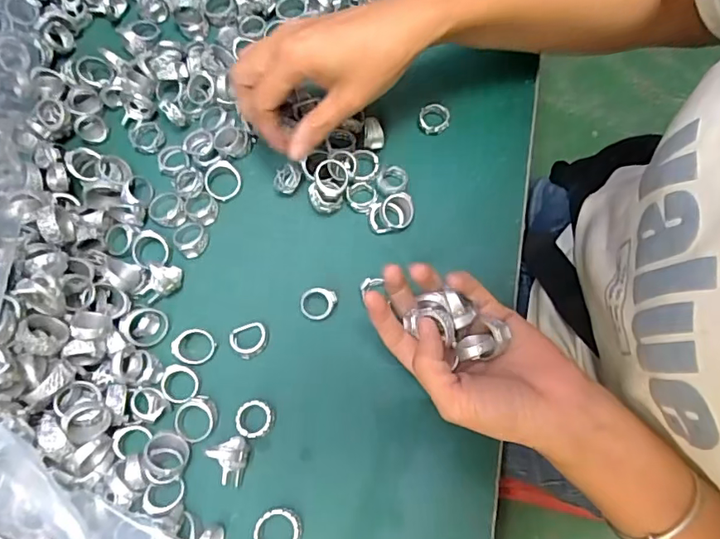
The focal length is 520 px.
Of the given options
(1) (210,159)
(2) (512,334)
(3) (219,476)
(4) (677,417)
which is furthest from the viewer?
(1) (210,159)

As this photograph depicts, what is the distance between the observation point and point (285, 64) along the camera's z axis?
0.307m

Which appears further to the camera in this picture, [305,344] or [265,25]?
[265,25]

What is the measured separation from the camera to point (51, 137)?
41.4cm

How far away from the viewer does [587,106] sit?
1.208 meters

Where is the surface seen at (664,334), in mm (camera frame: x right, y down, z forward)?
(146, 31, 232)

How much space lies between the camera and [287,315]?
0.363 m

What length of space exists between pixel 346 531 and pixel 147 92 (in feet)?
1.159

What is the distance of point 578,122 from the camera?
121.5cm

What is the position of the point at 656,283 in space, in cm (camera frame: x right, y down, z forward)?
(14.9, 0.7, 24.3)

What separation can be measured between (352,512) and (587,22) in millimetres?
362

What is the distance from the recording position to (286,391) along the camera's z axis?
1.134ft

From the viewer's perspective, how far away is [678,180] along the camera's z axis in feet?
0.797

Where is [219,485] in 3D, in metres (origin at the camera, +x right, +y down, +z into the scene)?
(-0.085, 0.134, 0.333)

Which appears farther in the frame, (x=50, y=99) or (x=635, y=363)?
(x=50, y=99)

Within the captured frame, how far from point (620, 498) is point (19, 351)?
1.152ft

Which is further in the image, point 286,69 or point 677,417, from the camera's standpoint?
point 286,69

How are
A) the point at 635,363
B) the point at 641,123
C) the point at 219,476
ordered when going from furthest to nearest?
the point at 641,123 > the point at 219,476 > the point at 635,363

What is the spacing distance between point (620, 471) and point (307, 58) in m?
0.292

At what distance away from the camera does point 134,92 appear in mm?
420

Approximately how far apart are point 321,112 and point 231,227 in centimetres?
11.4

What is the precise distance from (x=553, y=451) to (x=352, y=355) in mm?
139

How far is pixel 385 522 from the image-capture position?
31.7cm
